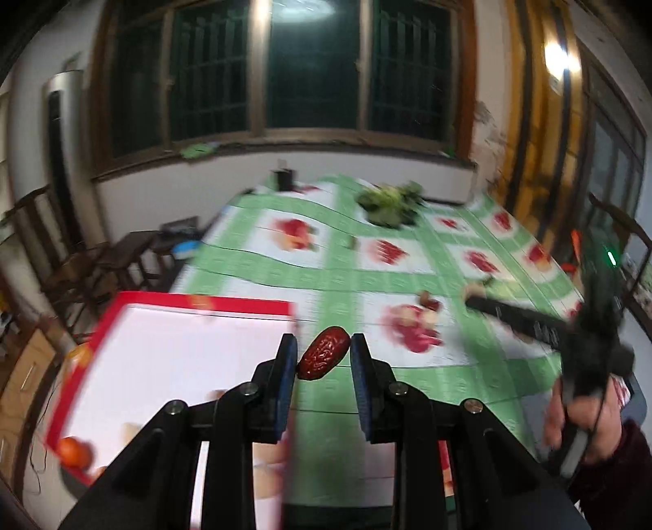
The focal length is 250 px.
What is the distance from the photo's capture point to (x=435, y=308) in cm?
33.8

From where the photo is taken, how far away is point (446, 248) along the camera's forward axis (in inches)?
19.42

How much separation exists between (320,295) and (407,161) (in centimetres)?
127.1

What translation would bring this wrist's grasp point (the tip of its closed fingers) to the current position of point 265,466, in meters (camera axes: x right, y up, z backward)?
(-0.044, -0.112, -0.019)

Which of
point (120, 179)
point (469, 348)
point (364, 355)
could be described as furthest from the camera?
point (120, 179)

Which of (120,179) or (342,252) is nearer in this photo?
(342,252)

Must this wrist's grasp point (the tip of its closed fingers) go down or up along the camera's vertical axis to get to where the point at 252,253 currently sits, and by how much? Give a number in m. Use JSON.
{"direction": "up", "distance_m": 0.072}

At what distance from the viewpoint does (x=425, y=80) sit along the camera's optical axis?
1164 mm

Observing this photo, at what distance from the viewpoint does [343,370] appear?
0.258m

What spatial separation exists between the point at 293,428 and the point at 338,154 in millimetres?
1366

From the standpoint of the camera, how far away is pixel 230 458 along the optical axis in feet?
0.158

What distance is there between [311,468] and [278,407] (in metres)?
0.153

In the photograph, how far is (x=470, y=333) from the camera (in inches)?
11.76

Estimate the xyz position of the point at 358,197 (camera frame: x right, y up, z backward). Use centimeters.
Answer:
(9.1, 20.0, -61.2)

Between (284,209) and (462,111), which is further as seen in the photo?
(462,111)

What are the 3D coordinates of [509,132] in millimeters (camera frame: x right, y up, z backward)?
(1190, 916, -1075)

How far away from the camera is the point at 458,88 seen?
1062mm

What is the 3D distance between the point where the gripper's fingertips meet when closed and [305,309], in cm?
20.8

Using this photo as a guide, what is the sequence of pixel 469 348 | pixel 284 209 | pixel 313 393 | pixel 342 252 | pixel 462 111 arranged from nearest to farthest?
pixel 313 393 < pixel 469 348 < pixel 342 252 < pixel 284 209 < pixel 462 111

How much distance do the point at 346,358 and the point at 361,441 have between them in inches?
3.89

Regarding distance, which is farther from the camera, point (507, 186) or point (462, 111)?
point (507, 186)

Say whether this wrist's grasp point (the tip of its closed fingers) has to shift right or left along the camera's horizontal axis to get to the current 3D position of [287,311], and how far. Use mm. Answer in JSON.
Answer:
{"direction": "left", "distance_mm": 42}

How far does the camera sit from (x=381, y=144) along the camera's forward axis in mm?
1312

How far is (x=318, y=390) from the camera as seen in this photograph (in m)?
0.237

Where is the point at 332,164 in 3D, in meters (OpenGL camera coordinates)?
(0.055, 0.624, -1.318)

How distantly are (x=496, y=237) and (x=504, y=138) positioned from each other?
1209mm

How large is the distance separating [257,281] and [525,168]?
5.361ft
